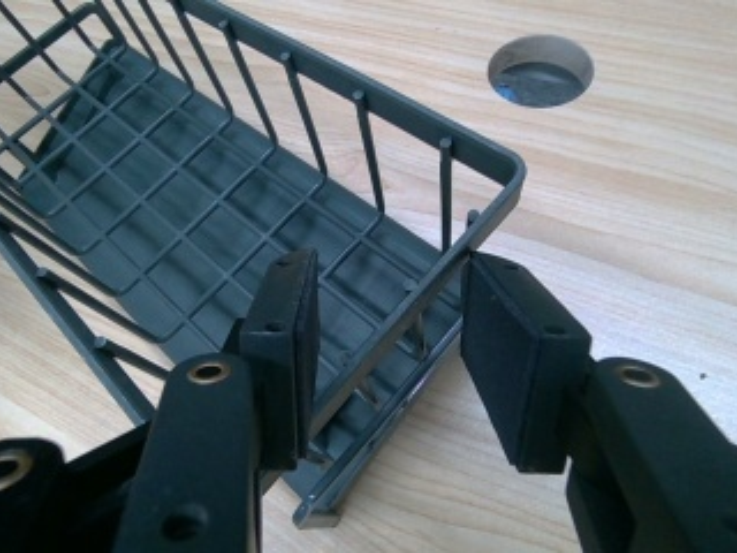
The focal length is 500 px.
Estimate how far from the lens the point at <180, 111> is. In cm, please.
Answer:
22.2 cm
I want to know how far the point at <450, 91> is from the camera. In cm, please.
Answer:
25.3 cm
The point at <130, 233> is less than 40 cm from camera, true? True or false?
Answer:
True
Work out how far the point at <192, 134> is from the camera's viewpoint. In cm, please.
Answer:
22.1 cm
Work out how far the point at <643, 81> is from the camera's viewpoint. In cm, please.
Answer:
23.8 cm
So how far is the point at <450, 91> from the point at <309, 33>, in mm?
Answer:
95 mm
